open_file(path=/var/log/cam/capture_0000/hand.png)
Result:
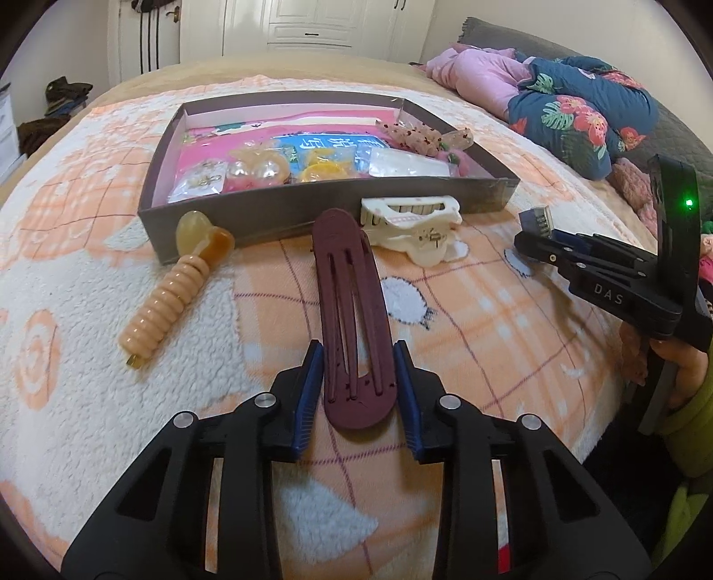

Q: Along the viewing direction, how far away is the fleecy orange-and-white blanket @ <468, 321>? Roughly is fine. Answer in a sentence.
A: The distance between the lens and the fleecy orange-and-white blanket @ <468, 321> is 140 mm.
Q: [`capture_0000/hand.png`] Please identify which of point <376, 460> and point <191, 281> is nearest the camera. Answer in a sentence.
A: Of point <376, 460> and point <191, 281>, nearest the camera position is point <376, 460>.
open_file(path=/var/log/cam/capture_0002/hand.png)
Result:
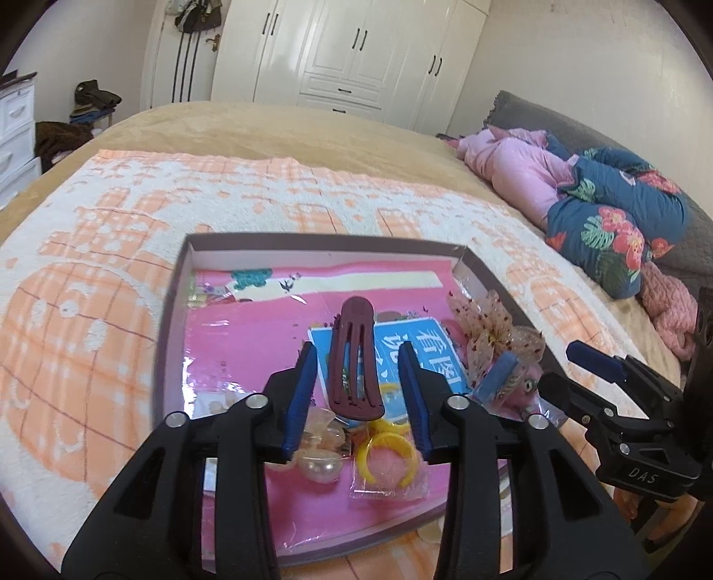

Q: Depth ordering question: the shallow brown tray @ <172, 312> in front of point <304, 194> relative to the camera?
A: yes
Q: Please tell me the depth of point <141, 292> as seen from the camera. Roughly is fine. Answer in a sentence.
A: Point <141, 292> sits 176 mm from the camera.
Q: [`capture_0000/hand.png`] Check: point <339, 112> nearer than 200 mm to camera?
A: no
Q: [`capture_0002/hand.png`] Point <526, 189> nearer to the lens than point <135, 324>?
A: no
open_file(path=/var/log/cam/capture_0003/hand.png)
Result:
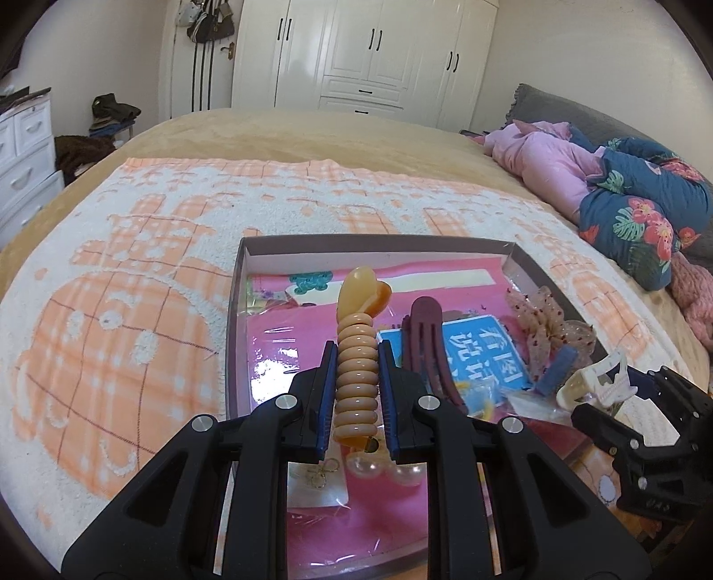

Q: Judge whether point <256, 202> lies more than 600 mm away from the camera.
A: no
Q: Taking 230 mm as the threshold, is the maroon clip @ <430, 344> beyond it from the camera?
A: no
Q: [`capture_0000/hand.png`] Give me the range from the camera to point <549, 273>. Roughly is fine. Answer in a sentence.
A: Seen from the camera, point <549, 273> lies at a depth of 186 mm.
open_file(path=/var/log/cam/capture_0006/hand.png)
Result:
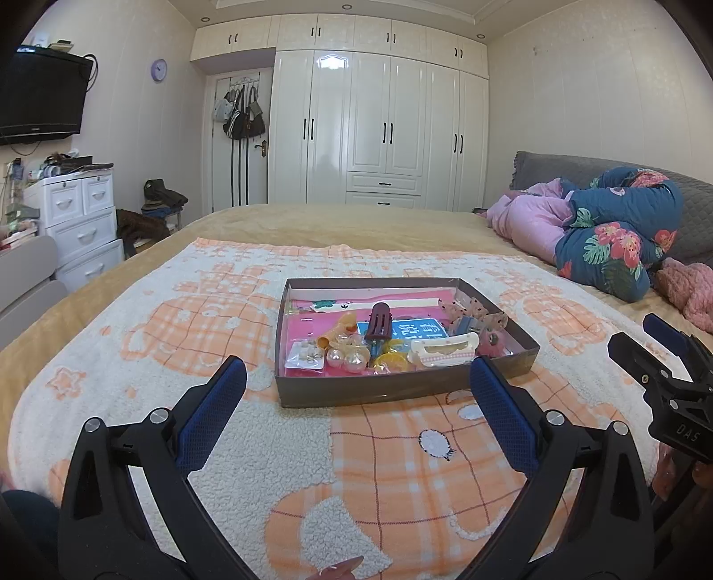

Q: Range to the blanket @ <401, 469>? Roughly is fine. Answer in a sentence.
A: The blanket @ <401, 469> is at a depth of 174 mm.
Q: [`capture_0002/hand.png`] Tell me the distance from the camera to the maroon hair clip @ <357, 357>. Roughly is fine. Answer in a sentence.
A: The image puts the maroon hair clip @ <357, 357> at a depth of 178 mm.
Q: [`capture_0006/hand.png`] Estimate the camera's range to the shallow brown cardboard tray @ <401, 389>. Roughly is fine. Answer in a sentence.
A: The camera sees the shallow brown cardboard tray @ <401, 389> at a depth of 243 mm.
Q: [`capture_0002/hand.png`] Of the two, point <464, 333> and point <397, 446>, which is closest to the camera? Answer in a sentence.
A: Weighing point <464, 333> against point <397, 446> for camera distance, the nearer is point <397, 446>.
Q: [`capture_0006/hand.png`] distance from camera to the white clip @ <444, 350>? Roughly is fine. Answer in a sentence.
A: The white clip @ <444, 350> has a depth from the camera of 264 mm.
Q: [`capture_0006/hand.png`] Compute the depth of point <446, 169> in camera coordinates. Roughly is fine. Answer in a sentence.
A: Looking through the camera, point <446, 169> is about 2658 mm away.
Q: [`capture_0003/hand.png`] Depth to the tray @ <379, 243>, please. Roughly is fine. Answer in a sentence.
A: The camera is separated from the tray @ <379, 243> by 244 mm.
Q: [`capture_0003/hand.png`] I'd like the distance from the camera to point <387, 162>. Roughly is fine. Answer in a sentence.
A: As far as I can tell, point <387, 162> is 571 mm from the camera.
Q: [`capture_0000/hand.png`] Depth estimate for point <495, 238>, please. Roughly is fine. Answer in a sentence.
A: The distance between the lens and point <495, 238> is 202 mm.
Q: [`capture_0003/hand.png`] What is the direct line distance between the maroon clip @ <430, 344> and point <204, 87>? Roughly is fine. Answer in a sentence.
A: Between the maroon clip @ <430, 344> and point <204, 87>, the distance is 3197 mm.
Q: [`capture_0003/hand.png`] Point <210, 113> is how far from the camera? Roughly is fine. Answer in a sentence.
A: Along the camera's viewing axis, point <210, 113> is 968 mm out.
